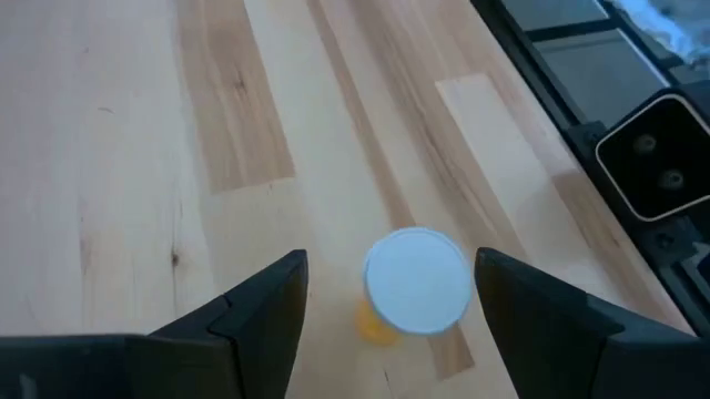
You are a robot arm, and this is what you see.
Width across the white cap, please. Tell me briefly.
2.6 cm or so.
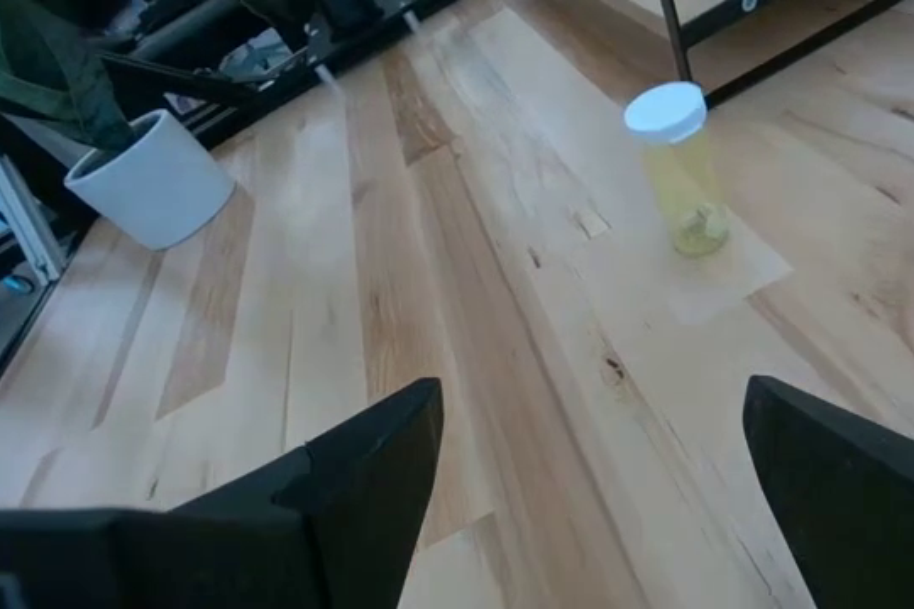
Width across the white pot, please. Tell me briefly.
9.2 cm or so.
